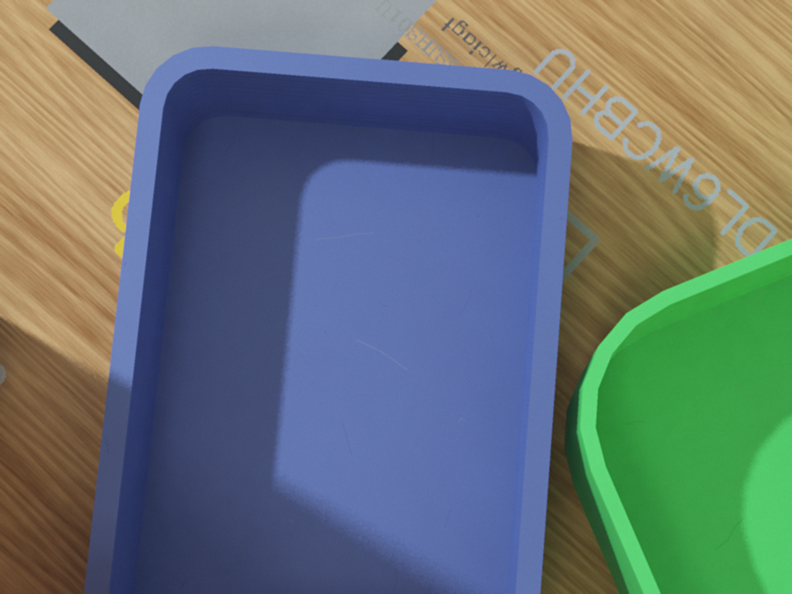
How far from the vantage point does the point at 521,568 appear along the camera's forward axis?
0.454 metres

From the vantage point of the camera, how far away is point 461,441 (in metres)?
0.503

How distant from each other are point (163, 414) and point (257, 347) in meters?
0.031

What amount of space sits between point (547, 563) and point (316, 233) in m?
0.109

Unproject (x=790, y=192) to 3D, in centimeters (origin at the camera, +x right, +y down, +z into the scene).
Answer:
(10.9, -2.9, 51.8)

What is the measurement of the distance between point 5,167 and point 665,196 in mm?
184

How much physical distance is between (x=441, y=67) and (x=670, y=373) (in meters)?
0.105

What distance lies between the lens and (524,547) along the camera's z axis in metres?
0.455

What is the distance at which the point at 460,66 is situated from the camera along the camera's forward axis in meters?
0.477

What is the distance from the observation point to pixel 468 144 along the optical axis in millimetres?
518

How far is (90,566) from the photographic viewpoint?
455 mm

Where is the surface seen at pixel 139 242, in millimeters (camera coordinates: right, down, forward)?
(-64, -14, 469)

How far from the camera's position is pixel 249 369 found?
1.664 feet

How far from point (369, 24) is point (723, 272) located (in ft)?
0.427

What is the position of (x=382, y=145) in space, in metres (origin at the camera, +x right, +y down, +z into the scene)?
(-0.004, -0.042, 0.518)

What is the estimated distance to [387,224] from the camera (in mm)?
514

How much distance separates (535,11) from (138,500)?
176mm

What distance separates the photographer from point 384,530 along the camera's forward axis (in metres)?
0.499
